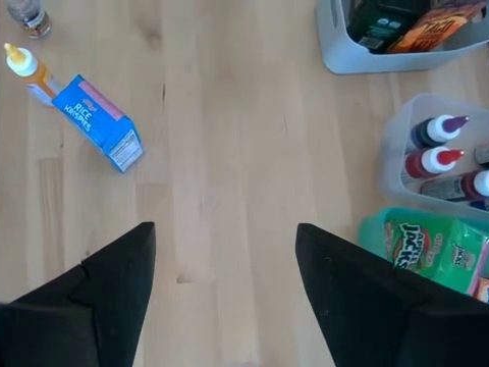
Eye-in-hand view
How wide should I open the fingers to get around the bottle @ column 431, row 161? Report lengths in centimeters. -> 3.0
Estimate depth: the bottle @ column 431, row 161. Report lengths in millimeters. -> 354
